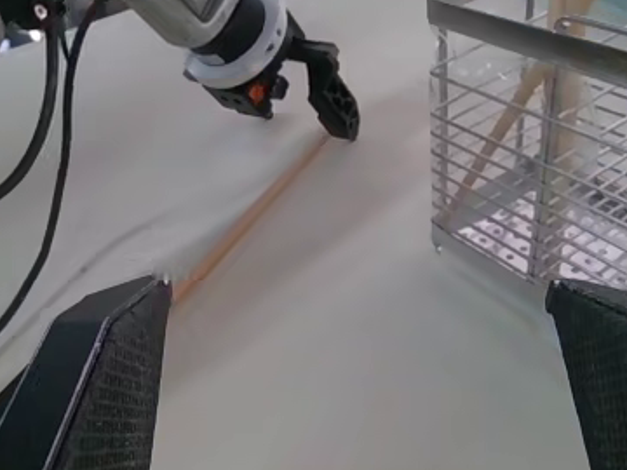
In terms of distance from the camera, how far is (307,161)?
1.521ft

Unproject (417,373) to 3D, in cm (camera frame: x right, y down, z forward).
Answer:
(4.7, 6.3, 31.8)

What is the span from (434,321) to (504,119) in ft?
0.33

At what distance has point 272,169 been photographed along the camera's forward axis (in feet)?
1.51

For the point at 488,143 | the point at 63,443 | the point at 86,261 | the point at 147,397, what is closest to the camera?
the point at 63,443

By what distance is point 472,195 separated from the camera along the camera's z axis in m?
0.37

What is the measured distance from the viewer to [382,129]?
0.48 metres

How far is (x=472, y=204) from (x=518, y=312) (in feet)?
0.21

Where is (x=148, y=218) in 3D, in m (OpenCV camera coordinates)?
(-0.104, -0.010, 0.429)

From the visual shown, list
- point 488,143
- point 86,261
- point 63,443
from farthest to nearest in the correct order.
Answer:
point 86,261 > point 488,143 > point 63,443

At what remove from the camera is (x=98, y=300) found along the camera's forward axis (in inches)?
3.36

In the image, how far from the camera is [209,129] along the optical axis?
507 millimetres

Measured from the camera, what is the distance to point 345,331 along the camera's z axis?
0.34 metres

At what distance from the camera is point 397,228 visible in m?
0.40

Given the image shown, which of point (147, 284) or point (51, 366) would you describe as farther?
point (147, 284)

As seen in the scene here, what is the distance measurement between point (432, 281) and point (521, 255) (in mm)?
50

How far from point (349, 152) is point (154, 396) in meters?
0.39

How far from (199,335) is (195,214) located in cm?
10.4

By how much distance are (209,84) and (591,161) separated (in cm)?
23.4

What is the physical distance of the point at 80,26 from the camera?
364 millimetres

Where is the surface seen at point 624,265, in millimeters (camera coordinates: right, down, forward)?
(140, 14, 323)

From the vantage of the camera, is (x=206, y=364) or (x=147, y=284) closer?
(x=147, y=284)

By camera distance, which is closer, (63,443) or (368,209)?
(63,443)
